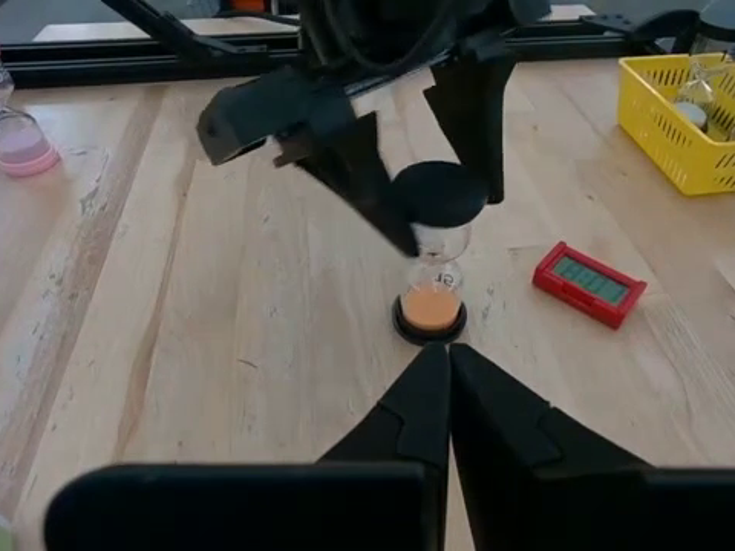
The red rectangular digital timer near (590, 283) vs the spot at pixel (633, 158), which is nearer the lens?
The red rectangular digital timer near (590, 283)
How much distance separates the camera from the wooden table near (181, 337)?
30.8 centimeters
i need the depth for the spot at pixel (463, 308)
30.8 centimeters
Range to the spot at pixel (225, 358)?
29.6 centimeters
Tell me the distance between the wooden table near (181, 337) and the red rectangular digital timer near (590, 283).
26.0 centimeters
